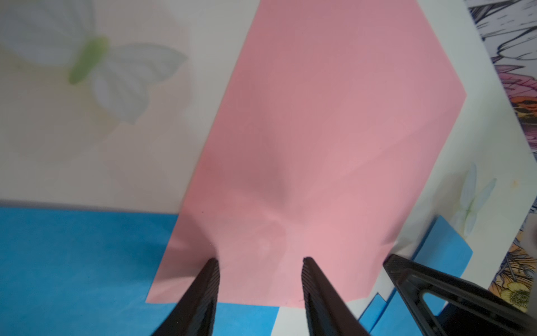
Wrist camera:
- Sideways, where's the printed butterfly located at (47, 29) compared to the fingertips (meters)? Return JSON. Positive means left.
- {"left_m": 0.062}
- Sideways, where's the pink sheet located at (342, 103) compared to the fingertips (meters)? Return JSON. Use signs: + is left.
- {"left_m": -0.044}
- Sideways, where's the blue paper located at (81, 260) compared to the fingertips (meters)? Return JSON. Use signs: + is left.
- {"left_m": 0.070}
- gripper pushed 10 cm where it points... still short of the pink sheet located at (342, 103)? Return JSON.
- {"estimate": false}
